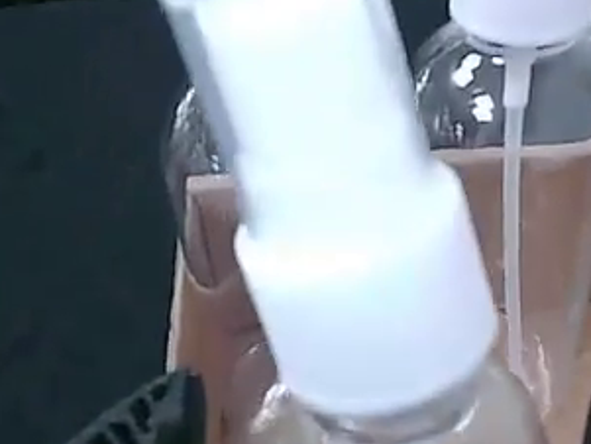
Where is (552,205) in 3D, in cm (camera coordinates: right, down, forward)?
(4.7, -0.3, 16.3)

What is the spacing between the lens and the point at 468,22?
14.0 centimetres

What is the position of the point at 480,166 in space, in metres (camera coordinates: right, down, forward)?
(0.032, -0.010, 0.157)

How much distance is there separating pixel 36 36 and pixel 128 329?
154 millimetres

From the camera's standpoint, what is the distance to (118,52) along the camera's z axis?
333 mm

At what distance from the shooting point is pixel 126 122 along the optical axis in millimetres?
305

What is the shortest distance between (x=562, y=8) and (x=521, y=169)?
0.032m

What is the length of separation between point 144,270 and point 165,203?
27mm

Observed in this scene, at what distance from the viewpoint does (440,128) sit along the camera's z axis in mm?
154

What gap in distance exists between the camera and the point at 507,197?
0.530 feet

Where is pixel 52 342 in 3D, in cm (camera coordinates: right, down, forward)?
(-6.7, 3.3, 24.5)

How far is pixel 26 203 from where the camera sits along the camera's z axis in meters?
0.285

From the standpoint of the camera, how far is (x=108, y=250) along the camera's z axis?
265 millimetres

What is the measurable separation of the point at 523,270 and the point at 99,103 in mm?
187

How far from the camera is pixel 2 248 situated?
0.272 metres

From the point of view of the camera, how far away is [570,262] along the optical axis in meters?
0.176

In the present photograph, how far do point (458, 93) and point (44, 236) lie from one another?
0.164 metres
